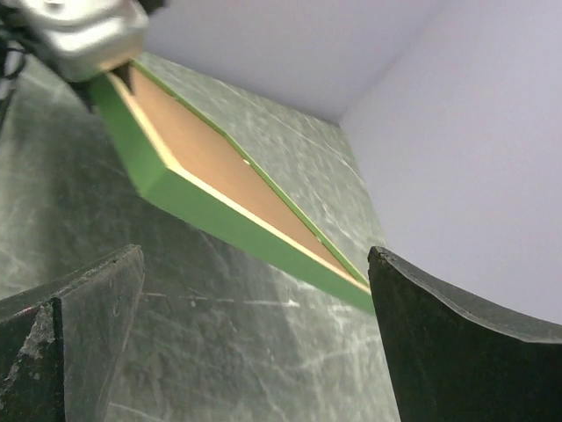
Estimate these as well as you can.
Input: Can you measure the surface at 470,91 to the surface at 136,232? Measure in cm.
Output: 64.9
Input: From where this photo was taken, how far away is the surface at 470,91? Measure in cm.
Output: 73.0
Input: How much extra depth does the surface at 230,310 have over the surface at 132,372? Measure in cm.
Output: 11.2
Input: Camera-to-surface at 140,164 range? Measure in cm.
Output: 18.8
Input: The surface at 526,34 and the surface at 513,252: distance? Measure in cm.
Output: 37.5
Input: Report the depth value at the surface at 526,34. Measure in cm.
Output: 66.0
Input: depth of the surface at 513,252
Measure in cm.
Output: 61.5
